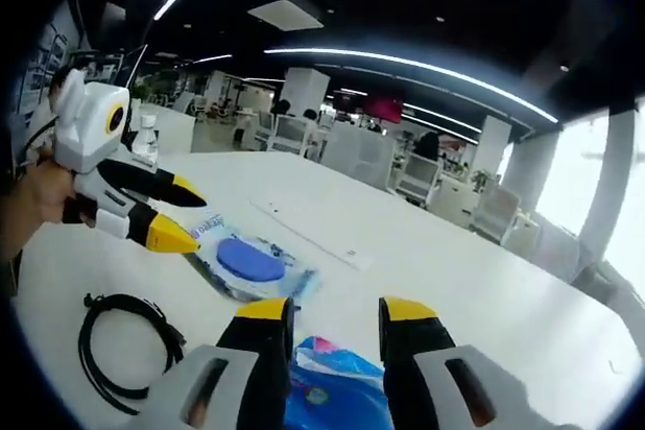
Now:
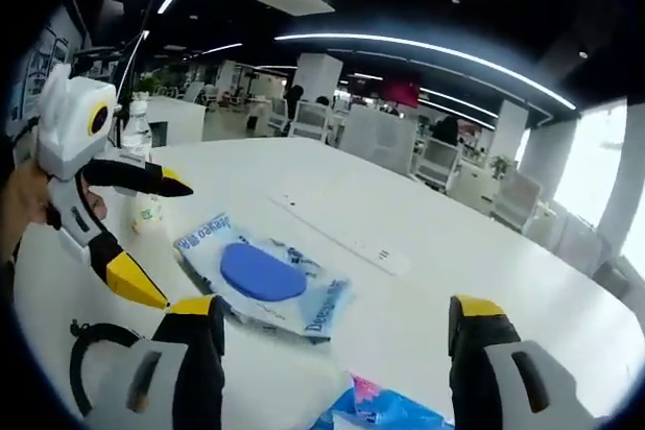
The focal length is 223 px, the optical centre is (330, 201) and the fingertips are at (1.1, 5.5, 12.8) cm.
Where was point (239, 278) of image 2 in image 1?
[232, 263]
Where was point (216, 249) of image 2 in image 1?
[213, 242]
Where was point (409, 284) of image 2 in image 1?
[373, 277]
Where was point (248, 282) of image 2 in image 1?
[239, 266]
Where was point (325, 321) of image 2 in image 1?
[297, 295]
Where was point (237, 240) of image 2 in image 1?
[229, 236]
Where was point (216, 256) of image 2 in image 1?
[213, 247]
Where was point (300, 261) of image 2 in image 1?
[280, 254]
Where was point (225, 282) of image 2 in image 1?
[221, 265]
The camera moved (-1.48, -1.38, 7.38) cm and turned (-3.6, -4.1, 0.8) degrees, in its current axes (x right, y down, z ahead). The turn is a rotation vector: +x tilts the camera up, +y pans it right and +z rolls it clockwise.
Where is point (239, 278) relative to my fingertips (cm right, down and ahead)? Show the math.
Same point in image 1: (232, 263)
Lens distortion: small
Corrected for the turn = (232, 263) rotated by (3.6, 4.1, -0.8) degrees = (253, 248)
Shift in y = 248 − 278 = -30 px
Pixels from centre = 248 − 201 = 47 px
Depth = (focal length × move down − pixels from centre × move ahead) / shift = (223 × (-1.38) − 47 × 7.38) / (-30) = (-307.74 − 346.86) / (-30) = -654.6 / (-30) = 21.8 cm
Right of the camera ≈ -10.0 cm
Down from the camera ≈ 8.3 cm
Offset = (right, down, depth) − fingertips = (-10.0, 8.3, 21.8) − (1.1, 5.5, 12.8) = (-11.1, 2.8, 9.0) cm
Between the fingers? no
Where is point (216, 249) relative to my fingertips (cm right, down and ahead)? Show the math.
Same point in image 1: (213, 242)
Lens distortion: noticeable, but triangulation still works here
Corrected for the turn = (213, 242) rotated by (3.6, 4.1, -0.8) degrees = (234, 228)
Shift in y = 228 − 249 = -21 px
Pixels from centre = 228 − 201 = 27 px
Depth = (focal length × move down − pixels from centre × move ahead) / shift = (223 × (-1.38) − 27 × 7.38) / (-21) = (-307.74 − 199.26) / (-21) = -507 / (-21) = 24.1 cm
Right of the camera ≈ -13.9 cm
Down from the camera ≈ 5.9 cm
Offset = (right, down, depth) − fingertips = (-13.9, 5.9, 24.1) − (1.1, 5.5, 12.8) = (-15.0, 0.4, 11.3) cm
Between the fingers? no
